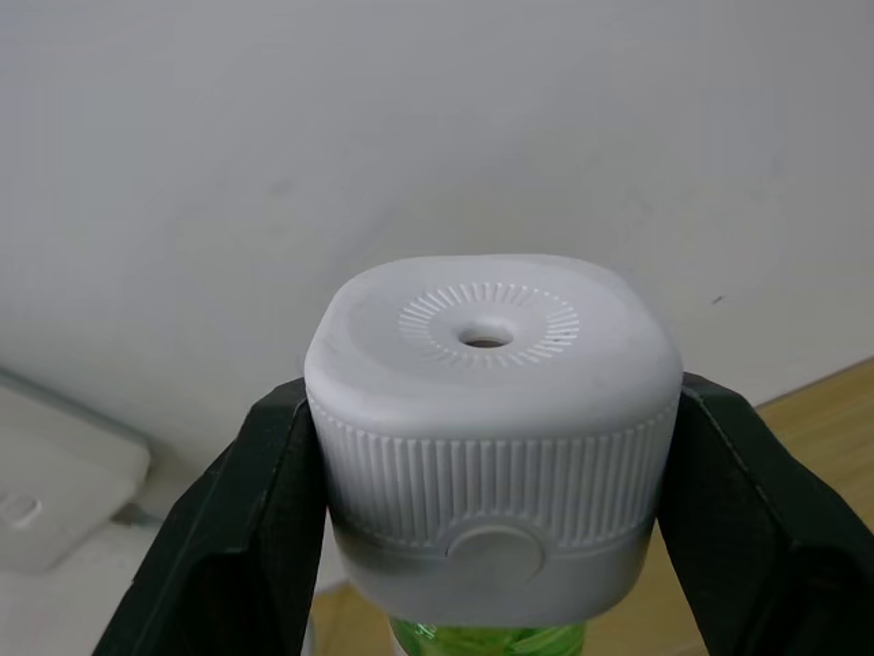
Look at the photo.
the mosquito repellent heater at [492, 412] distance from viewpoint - 6.4 cm
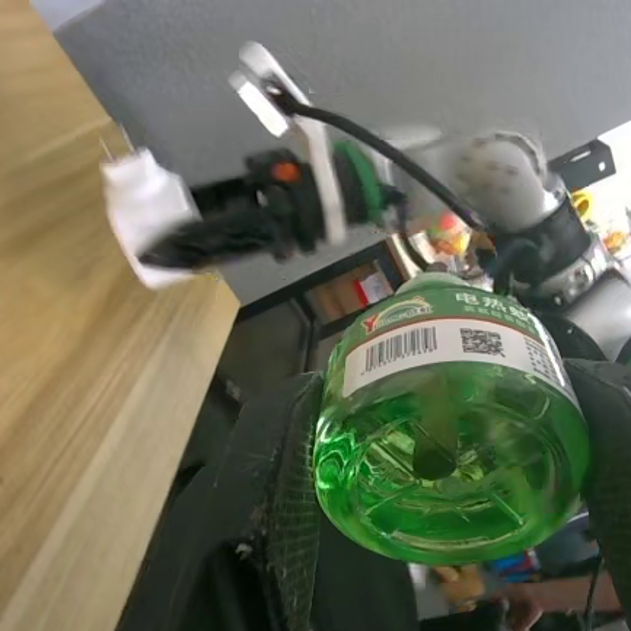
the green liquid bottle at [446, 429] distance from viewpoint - 8.7 cm
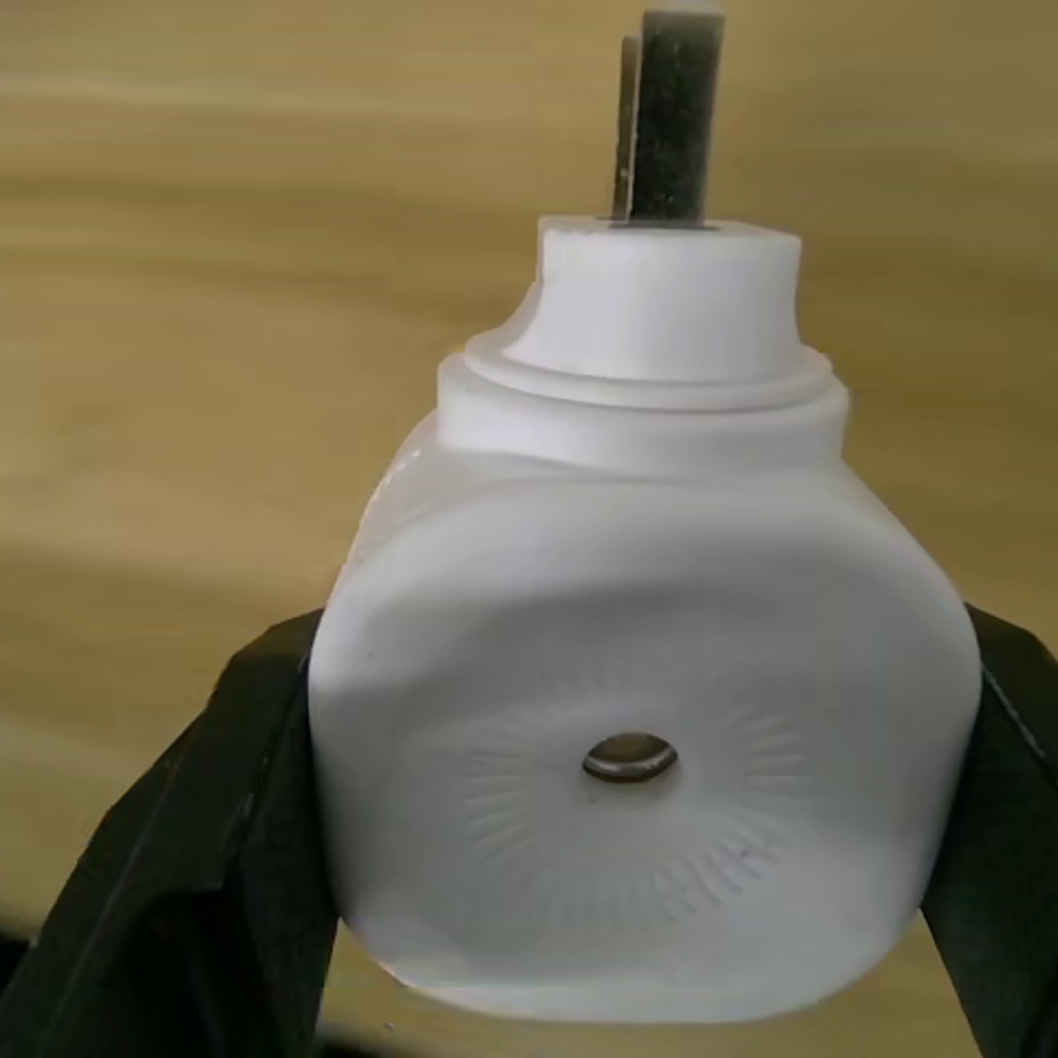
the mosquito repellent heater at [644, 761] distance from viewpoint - 7.5 cm
